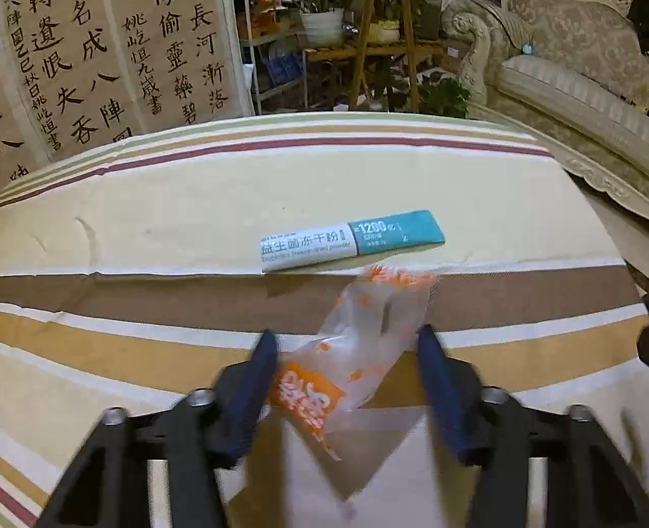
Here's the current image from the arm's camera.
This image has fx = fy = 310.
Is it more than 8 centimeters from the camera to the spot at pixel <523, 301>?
Yes.
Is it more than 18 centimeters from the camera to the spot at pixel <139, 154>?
Yes.
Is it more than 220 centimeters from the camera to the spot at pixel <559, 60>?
No.
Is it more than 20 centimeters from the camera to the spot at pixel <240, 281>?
No.
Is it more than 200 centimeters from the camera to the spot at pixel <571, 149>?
No.
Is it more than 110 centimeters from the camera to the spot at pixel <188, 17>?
No.
